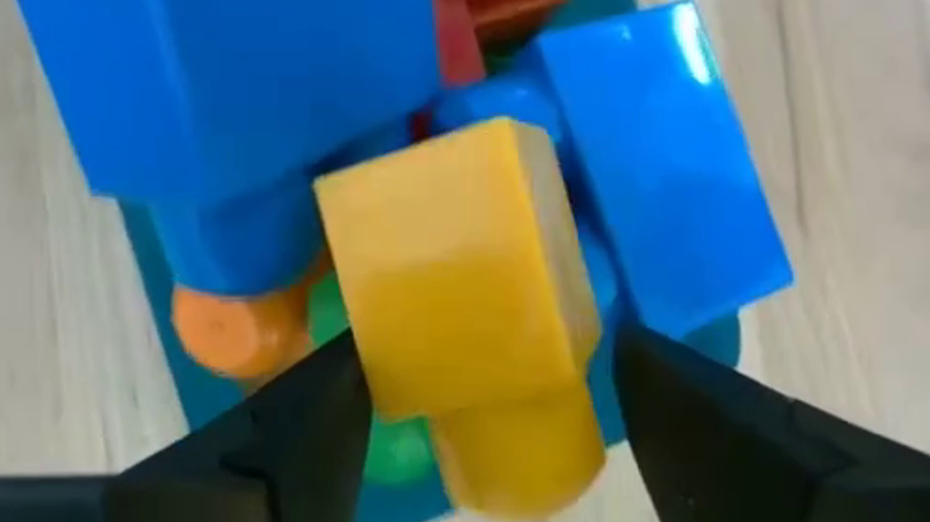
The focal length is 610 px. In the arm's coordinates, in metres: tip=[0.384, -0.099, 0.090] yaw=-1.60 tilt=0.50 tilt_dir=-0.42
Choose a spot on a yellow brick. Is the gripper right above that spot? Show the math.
Yellow brick: at (457, 300)
Going straight down, the gripper lands at: (489, 343)
Offset right in the picture ≈ -0.012 m
Offset up in the picture ≈ 0.008 m
Picture right, in the arm's axes = (cos(yaw), sin(yaw)) = (cos(-1.60), sin(-1.60)) = (-0.029, -1.000)
Picture up, in the arm's axes = (-sin(yaw), cos(yaw)) = (1.000, -0.029)
Move = offset right × picture right + offset up × picture up = -0.012 × (-0.029, -1.000) + 0.008 × (1.000, -0.029) = (0.008, 0.012) m
Goal = tip + move = (0.384, -0.099) + (0.008, 0.012) = (0.392, -0.087) m
Distance to move = √(0.008² + 0.012²) = 0.014 m
Lined up (within 0.02 m)? 0.014 < 0.02, so yes
